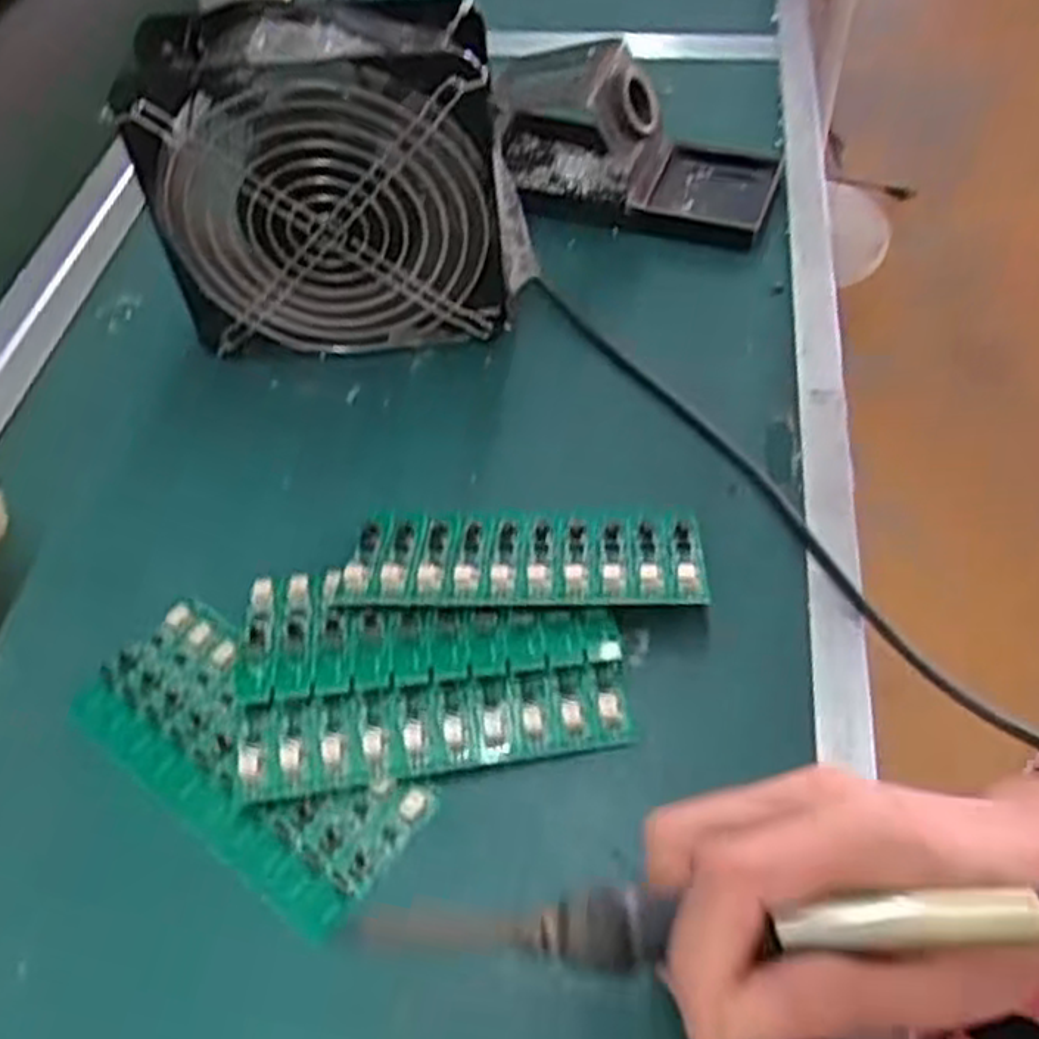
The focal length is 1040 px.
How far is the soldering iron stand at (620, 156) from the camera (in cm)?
56.9
